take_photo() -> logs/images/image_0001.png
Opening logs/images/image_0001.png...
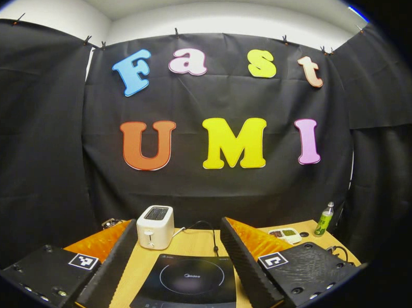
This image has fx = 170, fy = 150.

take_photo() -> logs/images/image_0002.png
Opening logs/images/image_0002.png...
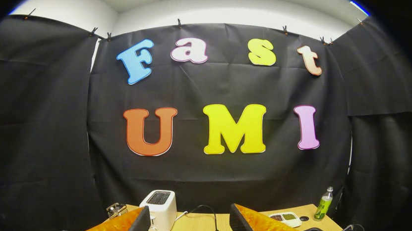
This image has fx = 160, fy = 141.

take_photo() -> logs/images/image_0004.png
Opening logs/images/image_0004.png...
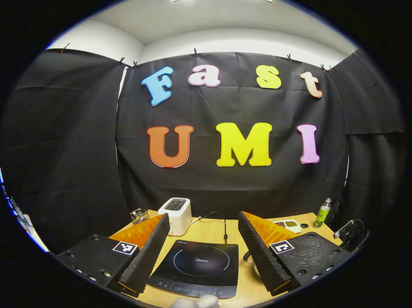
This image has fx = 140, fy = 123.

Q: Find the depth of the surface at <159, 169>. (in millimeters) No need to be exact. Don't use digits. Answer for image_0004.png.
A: eight hundred eighteen millimetres
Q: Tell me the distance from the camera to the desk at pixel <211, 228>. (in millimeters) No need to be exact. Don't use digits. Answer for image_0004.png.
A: six hundred twelve millimetres
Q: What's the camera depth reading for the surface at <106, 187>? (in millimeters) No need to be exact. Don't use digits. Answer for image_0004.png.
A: six hundred ninety-five millimetres
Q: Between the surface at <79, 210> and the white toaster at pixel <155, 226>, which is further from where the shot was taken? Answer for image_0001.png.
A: the surface at <79, 210>
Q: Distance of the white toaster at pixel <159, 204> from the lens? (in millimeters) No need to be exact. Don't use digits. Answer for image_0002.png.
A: four hundred ninety-five millimetres
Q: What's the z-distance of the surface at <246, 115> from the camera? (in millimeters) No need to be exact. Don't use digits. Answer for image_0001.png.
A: eight hundred thirty millimetres
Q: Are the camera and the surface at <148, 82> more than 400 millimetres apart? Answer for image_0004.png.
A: yes
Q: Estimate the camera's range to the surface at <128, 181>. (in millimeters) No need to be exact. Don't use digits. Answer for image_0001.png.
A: seven hundred ninety-nine millimetres
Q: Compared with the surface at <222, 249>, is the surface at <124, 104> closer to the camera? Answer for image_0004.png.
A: no
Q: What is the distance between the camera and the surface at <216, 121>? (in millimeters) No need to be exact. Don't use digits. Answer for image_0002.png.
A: eight hundred fifteen millimetres
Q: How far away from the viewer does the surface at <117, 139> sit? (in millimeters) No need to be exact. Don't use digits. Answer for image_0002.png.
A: seven hundred seventy-six millimetres
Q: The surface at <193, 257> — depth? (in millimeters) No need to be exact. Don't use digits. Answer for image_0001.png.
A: four hundred eighty-three millimetres
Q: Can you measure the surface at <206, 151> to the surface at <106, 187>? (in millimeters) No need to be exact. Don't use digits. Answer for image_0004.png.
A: seven hundred two millimetres
